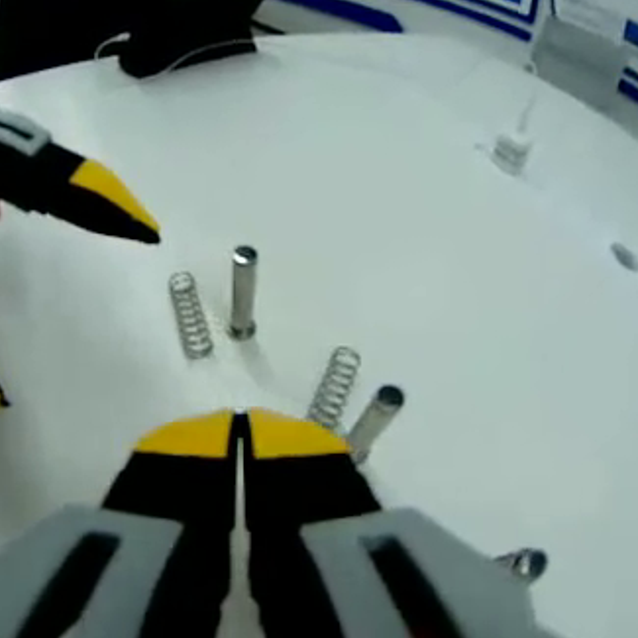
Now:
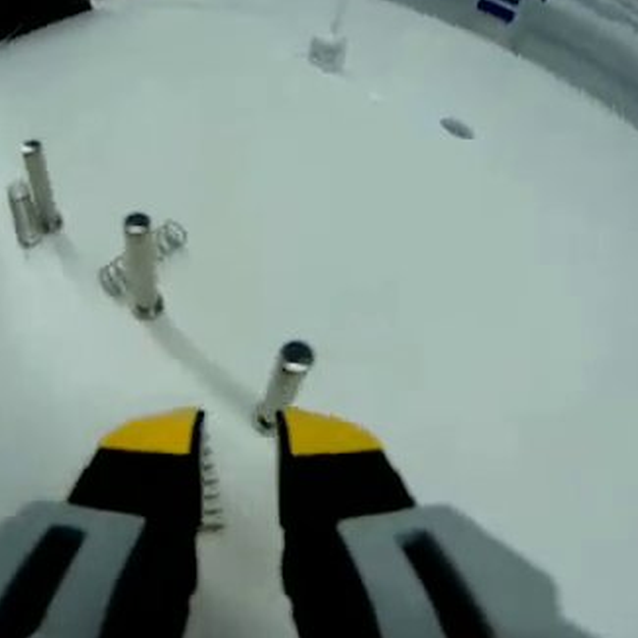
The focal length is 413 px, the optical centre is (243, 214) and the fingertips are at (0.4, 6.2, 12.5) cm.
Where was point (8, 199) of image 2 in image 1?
[169, 286]
